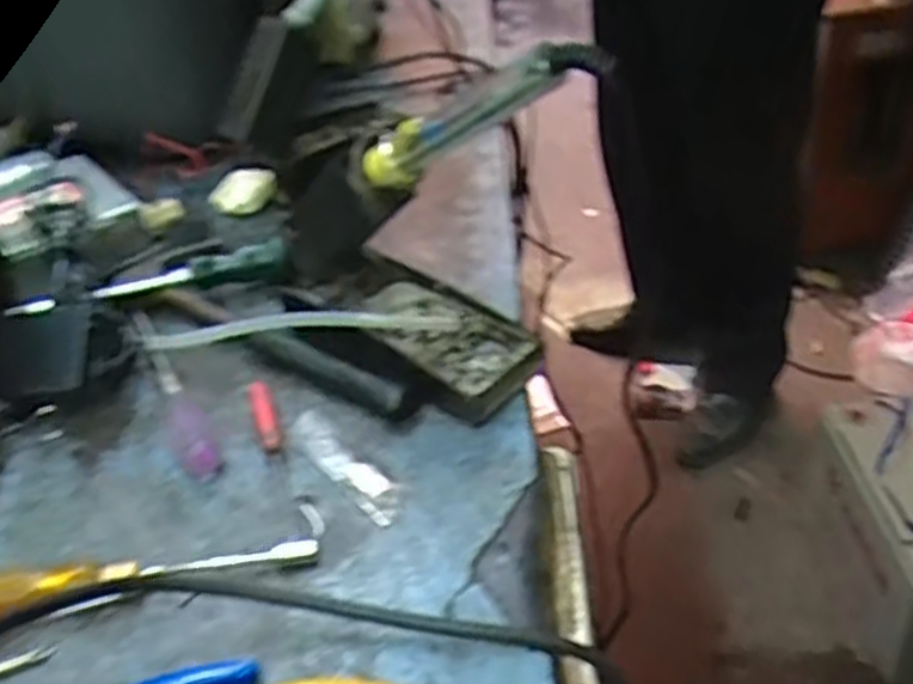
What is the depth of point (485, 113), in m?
0.443
